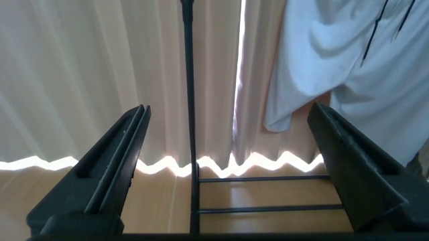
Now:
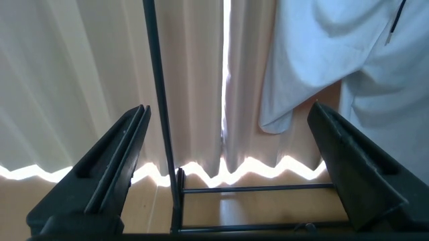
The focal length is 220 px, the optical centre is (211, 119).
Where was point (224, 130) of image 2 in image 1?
[234, 129]
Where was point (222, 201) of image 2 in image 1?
[232, 189]
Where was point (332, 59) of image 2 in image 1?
[323, 75]
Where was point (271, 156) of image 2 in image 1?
[273, 151]
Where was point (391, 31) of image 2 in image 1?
[363, 57]
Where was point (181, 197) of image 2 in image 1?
[198, 185]
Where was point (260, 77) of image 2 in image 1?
[266, 85]
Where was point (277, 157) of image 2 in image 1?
[278, 152]
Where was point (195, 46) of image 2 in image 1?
[214, 60]
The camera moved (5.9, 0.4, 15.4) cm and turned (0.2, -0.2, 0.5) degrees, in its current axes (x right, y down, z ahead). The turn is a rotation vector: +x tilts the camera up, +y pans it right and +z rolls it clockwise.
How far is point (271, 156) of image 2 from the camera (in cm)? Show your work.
In image 1: (273, 151)
Lens distortion: small
Without the rotation = (273, 151) rotated by (-0.2, 0.2, -0.5) degrees = (274, 151)
Parallax in y = 151 - 156 = -5 px, too small to triangulate
Estimated depth ≈ 92.1 cm
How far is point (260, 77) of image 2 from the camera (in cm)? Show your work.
In image 1: (266, 85)
Lens distortion: small
Without the rotation = (266, 85) rotated by (-0.2, 0.2, -0.5) degrees = (266, 85)
Parallax in y = 85 - 77 = 8 px, too small to triangulate
Estimated depth ≈ 68.9 cm
